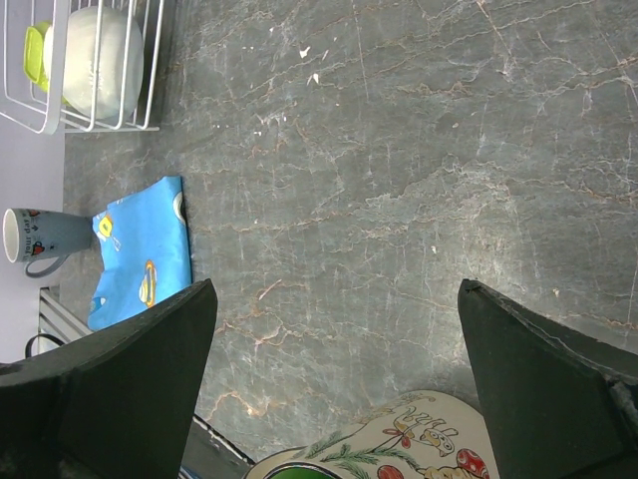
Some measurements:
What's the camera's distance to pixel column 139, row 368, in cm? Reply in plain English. Around 9.5 centimetres.
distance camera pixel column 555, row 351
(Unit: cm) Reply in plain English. Looks like 8.2 centimetres.
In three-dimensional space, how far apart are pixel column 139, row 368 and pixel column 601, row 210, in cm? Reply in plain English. Roughly 21.0 centimetres in a straight line.
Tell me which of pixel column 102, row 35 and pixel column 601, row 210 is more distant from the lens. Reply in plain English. It would be pixel column 102, row 35.
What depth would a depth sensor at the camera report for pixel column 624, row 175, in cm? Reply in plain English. Close to 19.4 centimetres.
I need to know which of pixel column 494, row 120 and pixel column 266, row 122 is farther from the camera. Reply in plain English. Pixel column 266, row 122 is the more distant one.
